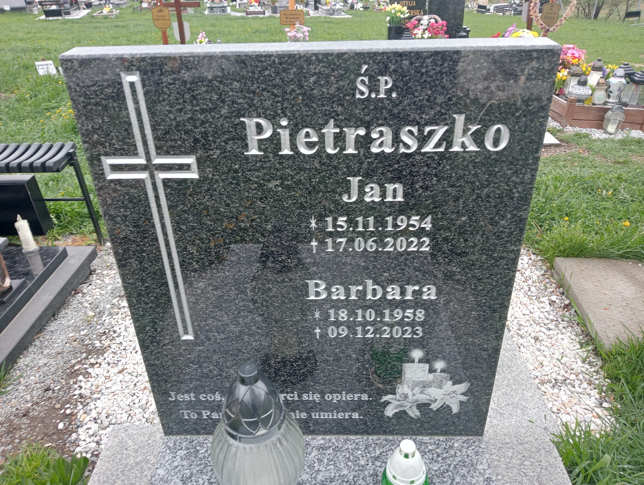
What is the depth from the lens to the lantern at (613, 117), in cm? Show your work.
Opposite edges: (622, 101), (606, 133)
Physical size across the line of sight ≈ 24.5 cm
Size in the image = √((622 - 606)² + (133 - 101)²) = 36 px
Focal length ≈ 520 px
Depth = focal length × physical size / size in the image = 520 × 24.5 / 36 = 353.9 cm
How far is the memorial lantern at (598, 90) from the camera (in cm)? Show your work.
Opposite edges: (603, 76), (594, 105)
Physical size across the line of sight ≈ 20.9 cm
Size in the image = √((603 - 594)² + (105 - 76)²) = 30 px
Depth = focal length × physical size / size in the image = 520 × 20.9 / 30 = 362.3 cm
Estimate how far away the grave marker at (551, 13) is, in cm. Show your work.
Opposite edges: (549, 2), (549, 27)
Physical size across the line of sight ≈ 27.3 cm
Size in the image = 27 - 2 = 25 px
Depth = focal length × physical size / size in the image = 520 × 27.3 / 25 = 567.8 cm
